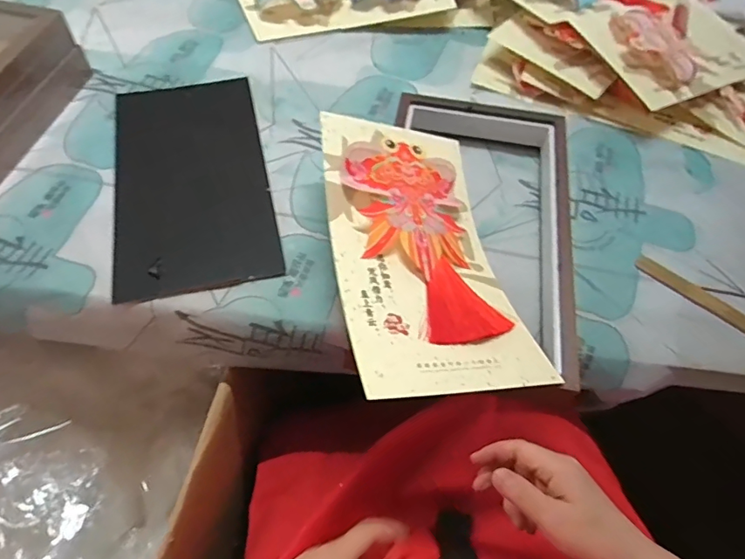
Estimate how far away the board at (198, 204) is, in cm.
58.9
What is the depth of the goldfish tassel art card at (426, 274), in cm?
49.0
